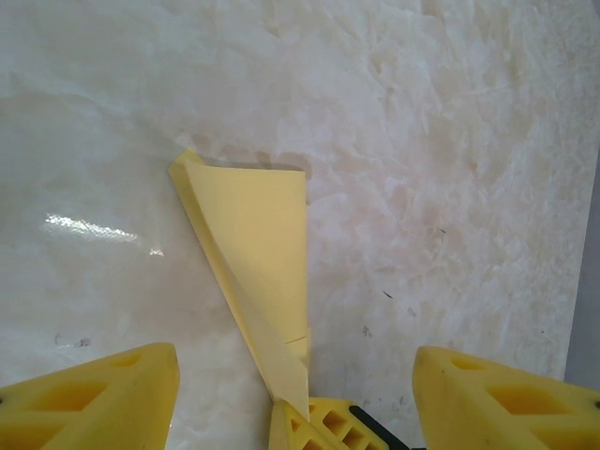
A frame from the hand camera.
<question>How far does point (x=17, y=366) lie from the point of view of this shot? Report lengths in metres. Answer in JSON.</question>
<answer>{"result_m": 0.138}</answer>
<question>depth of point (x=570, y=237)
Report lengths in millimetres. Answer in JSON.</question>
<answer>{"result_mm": 533}</answer>
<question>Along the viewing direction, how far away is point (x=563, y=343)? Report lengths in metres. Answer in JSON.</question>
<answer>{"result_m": 0.544}</answer>
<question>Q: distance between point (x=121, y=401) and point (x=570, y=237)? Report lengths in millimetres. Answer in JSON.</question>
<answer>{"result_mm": 639}</answer>
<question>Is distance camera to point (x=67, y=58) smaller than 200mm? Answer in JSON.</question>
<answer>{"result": true}</answer>
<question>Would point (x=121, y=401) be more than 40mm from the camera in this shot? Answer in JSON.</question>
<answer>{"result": true}</answer>
